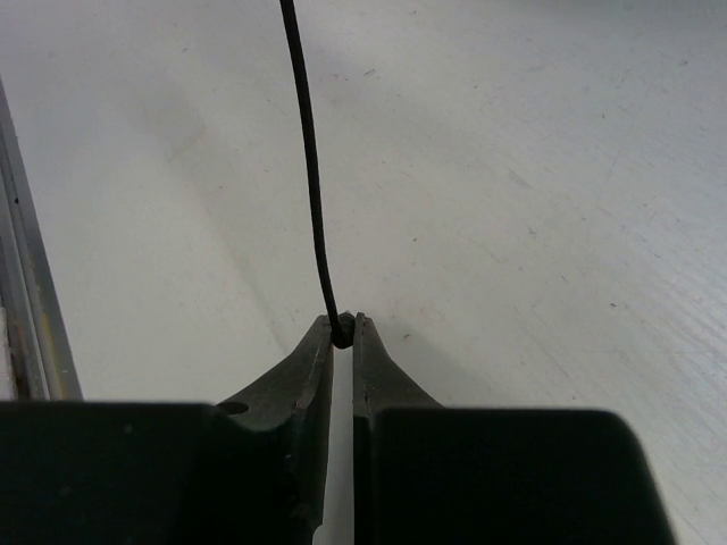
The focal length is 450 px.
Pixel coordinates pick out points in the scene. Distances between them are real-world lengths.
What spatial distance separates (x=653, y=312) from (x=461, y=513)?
0.146 m

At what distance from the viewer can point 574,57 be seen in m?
0.195

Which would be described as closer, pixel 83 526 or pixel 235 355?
pixel 83 526

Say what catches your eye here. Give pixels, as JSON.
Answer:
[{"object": "thin black cable", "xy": [310, 148]}]

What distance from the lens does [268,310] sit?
0.190 metres

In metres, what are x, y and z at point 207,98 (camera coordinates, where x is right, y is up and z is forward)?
(-0.093, 0.108, 0.263)

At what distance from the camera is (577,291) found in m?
0.155

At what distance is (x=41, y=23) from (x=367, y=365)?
0.454 metres

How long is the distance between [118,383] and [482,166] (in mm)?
186

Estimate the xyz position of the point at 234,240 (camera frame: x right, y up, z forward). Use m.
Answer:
(-0.062, 0.019, 0.212)

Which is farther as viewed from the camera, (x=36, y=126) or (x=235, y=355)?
(x=36, y=126)

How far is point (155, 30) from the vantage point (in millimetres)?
314

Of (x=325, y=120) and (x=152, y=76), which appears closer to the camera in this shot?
(x=325, y=120)

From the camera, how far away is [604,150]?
17.3cm

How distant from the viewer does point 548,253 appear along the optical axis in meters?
0.164

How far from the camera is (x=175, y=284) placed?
212mm

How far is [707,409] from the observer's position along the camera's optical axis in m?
0.130

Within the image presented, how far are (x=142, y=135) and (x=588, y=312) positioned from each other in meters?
0.261
